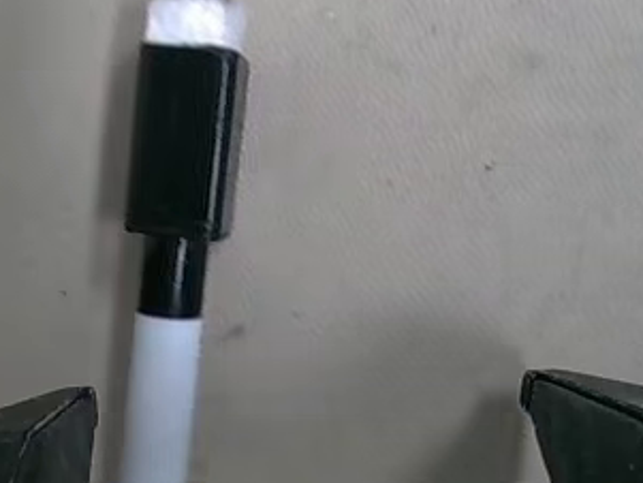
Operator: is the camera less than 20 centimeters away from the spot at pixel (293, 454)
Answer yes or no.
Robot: yes
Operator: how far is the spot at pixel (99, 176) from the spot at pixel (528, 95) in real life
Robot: 57 millimeters
